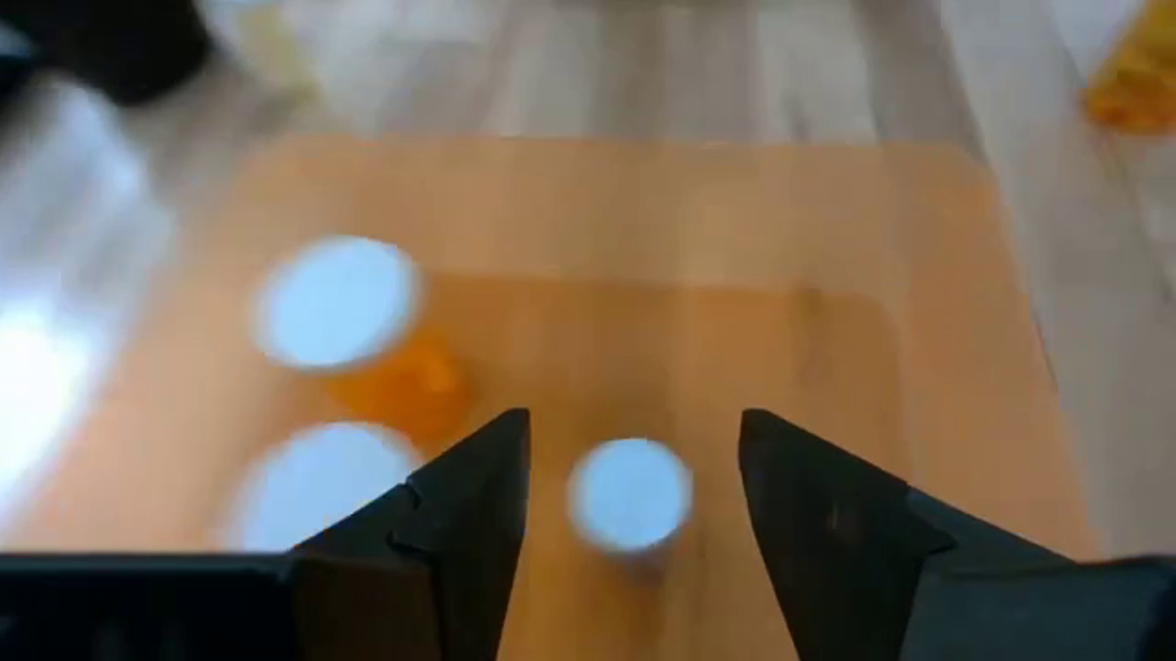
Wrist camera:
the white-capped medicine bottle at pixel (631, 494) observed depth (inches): 5.5
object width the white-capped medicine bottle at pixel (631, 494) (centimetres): 2.8
